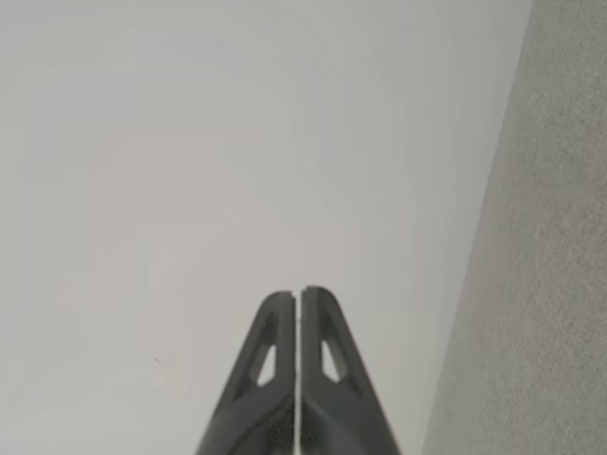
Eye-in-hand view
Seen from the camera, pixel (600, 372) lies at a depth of 10.4 in.
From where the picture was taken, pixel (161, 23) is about 17.1 in away.
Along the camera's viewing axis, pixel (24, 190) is 19.1 in out.
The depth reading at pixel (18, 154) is 18.5 in.
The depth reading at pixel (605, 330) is 10.3 in.
